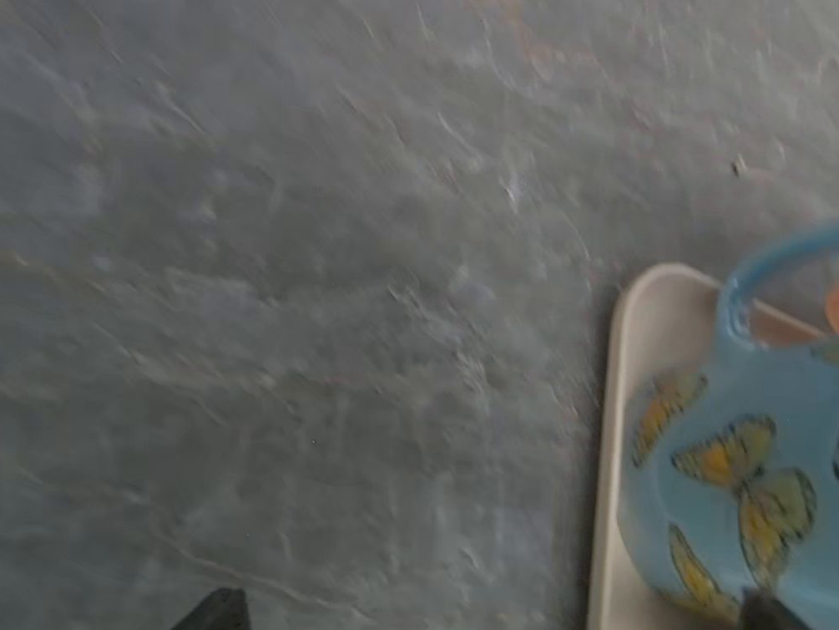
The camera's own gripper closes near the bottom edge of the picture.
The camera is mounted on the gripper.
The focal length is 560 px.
| lens-to-butterfly mug at column 823, row 479 distance | 139 mm |
| TCP lateral offset to the butterfly mug at column 823, row 479 | Right: 84 mm |
